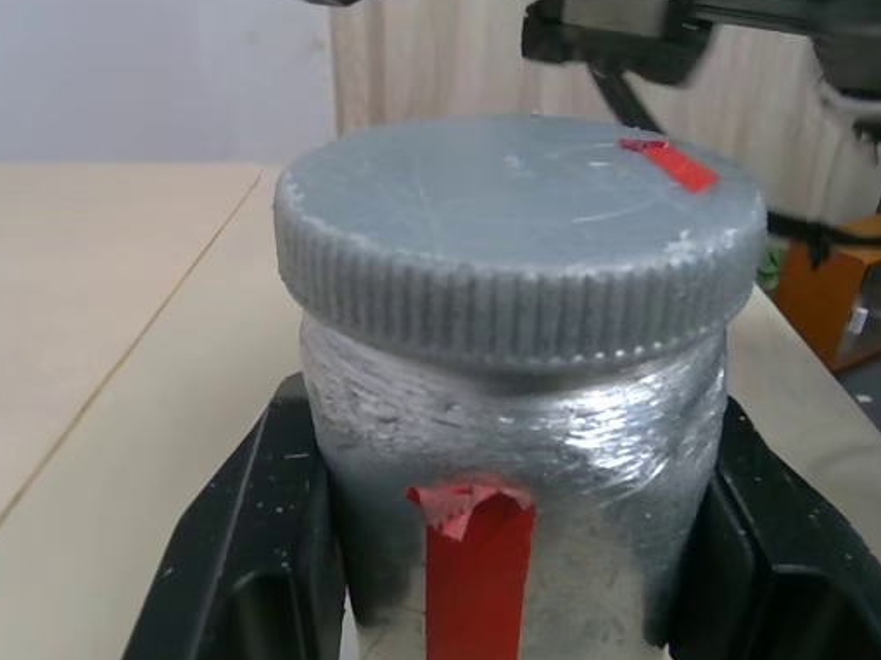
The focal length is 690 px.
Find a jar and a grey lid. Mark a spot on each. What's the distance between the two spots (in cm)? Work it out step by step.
Jar: pixel (520, 287), depth ≈ 5.2 cm
Grey lid: pixel (507, 241), depth ≈ 5.5 cm
Difference across the image ≈ 0.4 cm
Depth difference = 5.5 − 5.2 = 0.3 cm
Distance = √(difference across the image² + depth difference²) = √(0.4² + 0.3²) = 0.5 cm
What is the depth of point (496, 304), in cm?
5.2
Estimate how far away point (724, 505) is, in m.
0.07
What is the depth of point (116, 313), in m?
0.37
